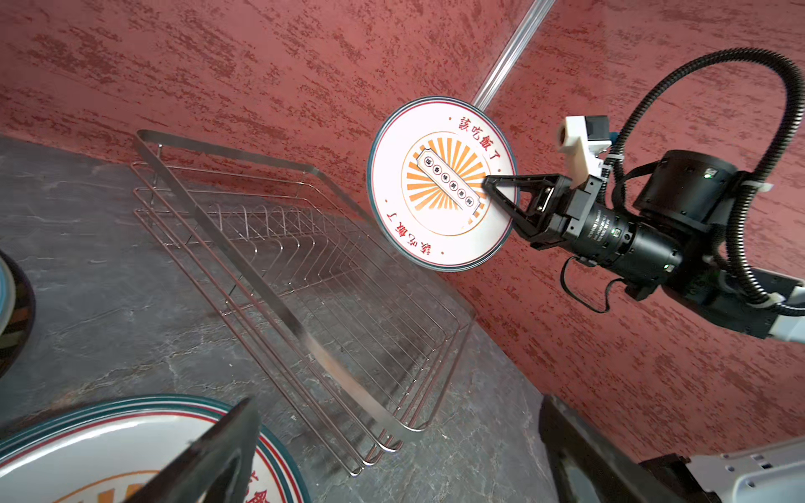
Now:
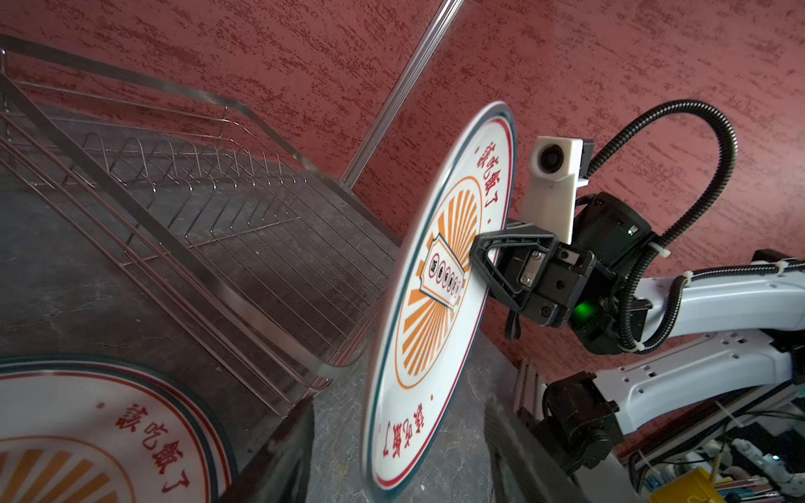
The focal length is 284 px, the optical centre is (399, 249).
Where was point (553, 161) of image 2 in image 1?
moved
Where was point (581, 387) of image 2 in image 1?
[671, 472]
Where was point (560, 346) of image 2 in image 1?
[636, 418]
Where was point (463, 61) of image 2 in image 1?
[512, 119]
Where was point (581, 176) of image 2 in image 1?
moved
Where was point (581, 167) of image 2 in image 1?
moved
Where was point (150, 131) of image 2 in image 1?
[242, 193]
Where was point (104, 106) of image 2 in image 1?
[211, 175]
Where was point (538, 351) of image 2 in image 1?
[610, 422]
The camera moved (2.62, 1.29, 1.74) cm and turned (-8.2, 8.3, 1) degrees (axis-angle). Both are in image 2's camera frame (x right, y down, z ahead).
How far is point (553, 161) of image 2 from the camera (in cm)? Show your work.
Same point in image 1: it moved, so can't triangulate
Depth ≈ 23.2 cm
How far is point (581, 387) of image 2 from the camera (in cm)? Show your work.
Same point in image 1: (671, 472)
Lens distortion: small, but non-square pixels can throw off triangulation
Depth ≈ 41.4 cm
